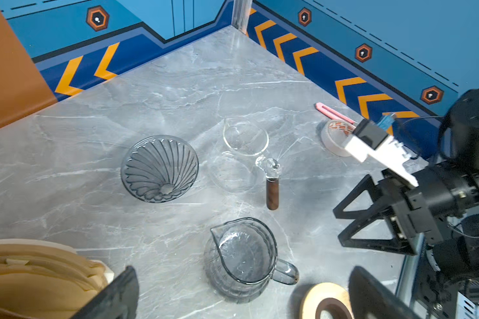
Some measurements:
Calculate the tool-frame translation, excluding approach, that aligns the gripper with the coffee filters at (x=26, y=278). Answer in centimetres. Left by 22.0 centimetres and down by 11.6 centimetres.
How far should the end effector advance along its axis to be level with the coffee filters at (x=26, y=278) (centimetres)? About 8.7 centimetres.
